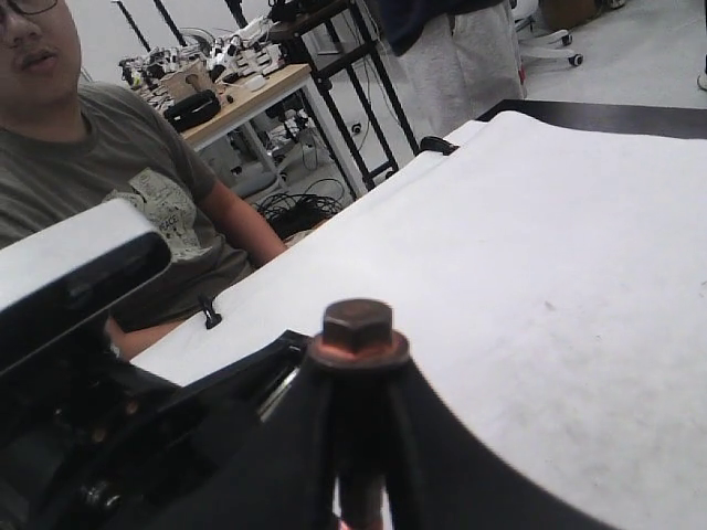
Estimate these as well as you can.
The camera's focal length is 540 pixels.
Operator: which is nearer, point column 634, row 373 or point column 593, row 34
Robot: point column 634, row 373
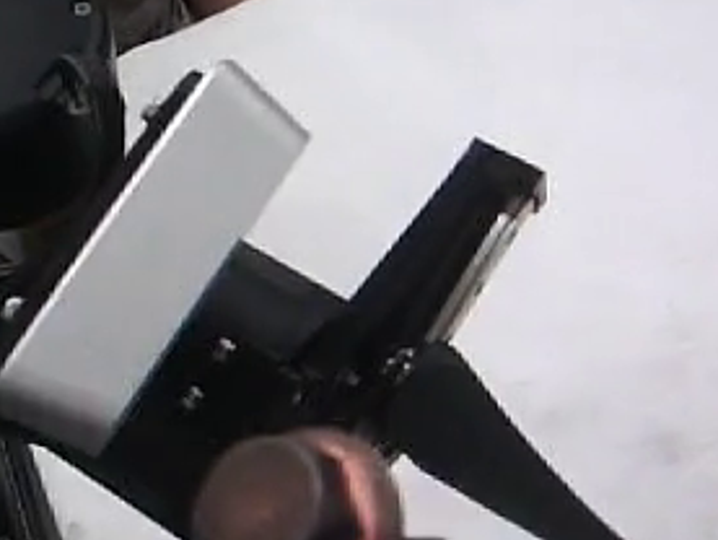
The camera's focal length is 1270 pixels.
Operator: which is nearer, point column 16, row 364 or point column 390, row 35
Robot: point column 16, row 364
